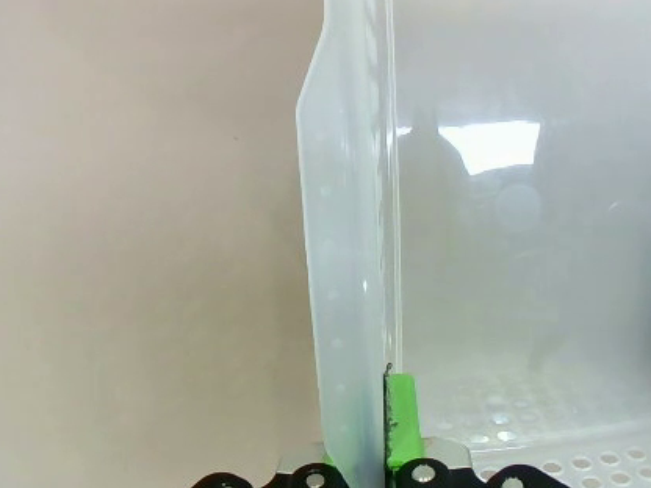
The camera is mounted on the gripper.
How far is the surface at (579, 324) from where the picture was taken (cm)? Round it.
21 centimeters.

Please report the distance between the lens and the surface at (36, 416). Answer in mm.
Around 282 millimeters.

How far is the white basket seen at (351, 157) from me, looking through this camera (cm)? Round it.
10 centimeters, roughly.

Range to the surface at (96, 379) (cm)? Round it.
26 centimeters from the camera.

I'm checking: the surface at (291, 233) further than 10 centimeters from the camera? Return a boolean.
true

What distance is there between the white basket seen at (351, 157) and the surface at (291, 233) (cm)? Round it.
roughly 12 centimeters

